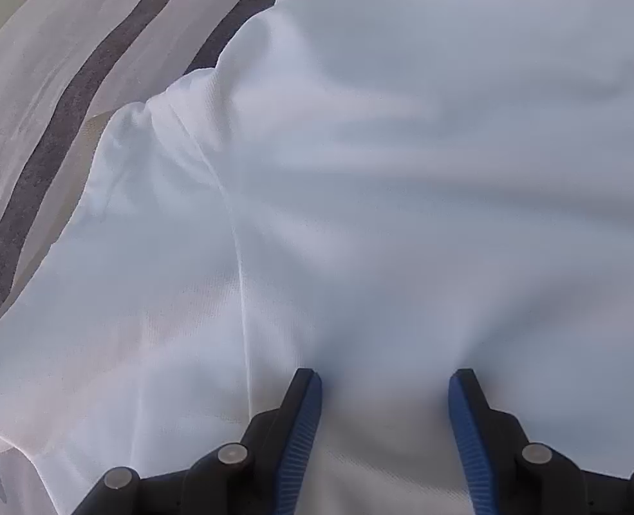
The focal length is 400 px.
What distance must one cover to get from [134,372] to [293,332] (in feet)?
0.244

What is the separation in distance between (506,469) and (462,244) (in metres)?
0.076

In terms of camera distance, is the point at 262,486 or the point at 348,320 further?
the point at 348,320

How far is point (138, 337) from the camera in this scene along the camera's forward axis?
14.9cm

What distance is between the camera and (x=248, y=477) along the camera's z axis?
0.228 feet

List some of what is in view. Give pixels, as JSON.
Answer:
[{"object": "white shirt", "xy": [460, 142]}]

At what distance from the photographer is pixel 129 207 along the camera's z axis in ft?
0.572

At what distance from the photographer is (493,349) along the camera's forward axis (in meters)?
0.113

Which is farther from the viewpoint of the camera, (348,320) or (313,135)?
(313,135)

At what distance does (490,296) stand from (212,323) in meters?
0.096

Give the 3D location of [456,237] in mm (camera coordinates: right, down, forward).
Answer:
(45, -7, 124)

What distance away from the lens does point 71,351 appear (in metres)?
0.156

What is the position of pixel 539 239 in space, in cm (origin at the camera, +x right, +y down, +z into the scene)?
(7.3, -0.7, 11.7)

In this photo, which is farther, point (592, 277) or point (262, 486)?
point (592, 277)

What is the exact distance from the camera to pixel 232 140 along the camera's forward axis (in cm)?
16.2

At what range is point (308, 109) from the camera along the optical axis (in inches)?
6.11

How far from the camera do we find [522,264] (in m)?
0.116

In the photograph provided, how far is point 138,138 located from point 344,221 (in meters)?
0.117
